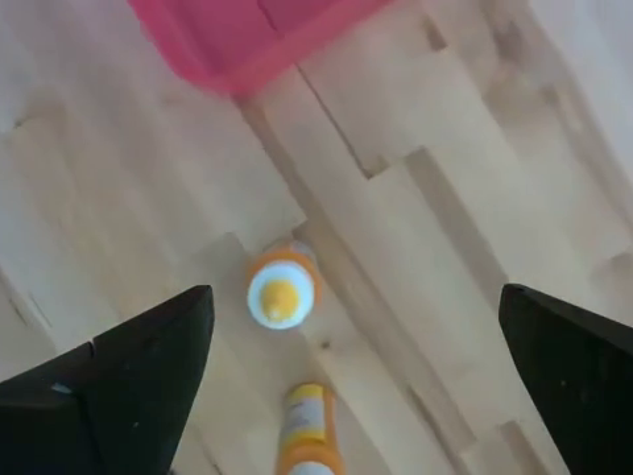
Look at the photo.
Q1. pointing at the orange-capped bottle located at 302,422: required horizontal and vertical move
[centimetres] No need to be exact. Spell it out.
A1. Left two centimetres / down eleven centimetres.

Q2. Q: how far are the fingertips from the yellow-capped bottle located at 280,293? [centimetres] No need to be exact. Spell it out.
A2. Seven centimetres.

Q3. Give me the range from the camera to the orange-capped bottle located at 302,422. [centimetres] No need to be exact. Spell it out.
A3. Twenty-two centimetres.

